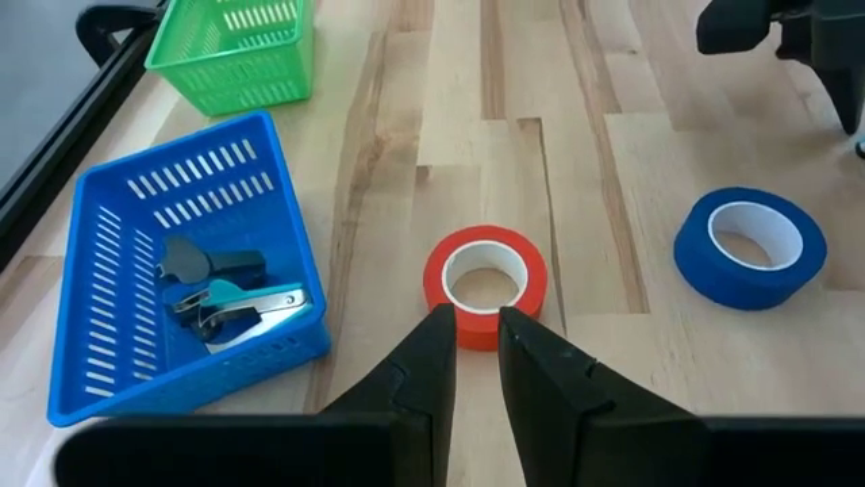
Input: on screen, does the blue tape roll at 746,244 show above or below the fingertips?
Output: above
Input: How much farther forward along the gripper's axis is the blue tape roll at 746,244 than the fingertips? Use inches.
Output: 5.1
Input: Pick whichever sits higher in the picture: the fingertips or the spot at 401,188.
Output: the spot at 401,188
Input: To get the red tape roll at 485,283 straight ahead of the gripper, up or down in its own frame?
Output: down
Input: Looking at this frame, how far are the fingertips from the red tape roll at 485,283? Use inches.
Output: 5.3
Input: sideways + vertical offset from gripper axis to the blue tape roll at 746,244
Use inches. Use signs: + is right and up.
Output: [6.3, -1.0]
